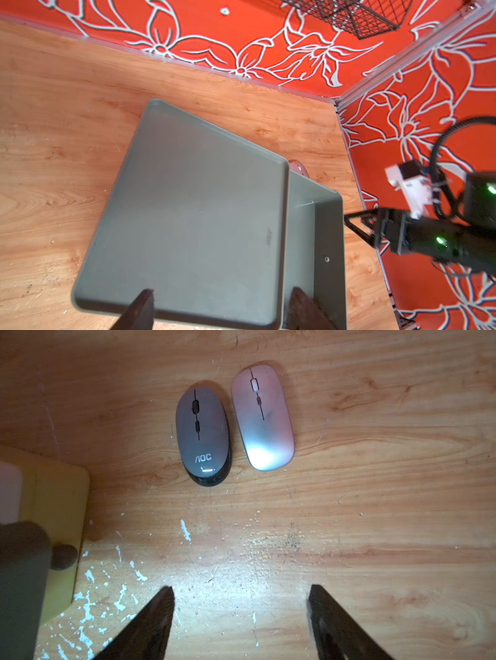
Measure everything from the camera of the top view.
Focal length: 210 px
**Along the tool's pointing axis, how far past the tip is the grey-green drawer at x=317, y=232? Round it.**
0.23 meters

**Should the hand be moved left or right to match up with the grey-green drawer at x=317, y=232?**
Right

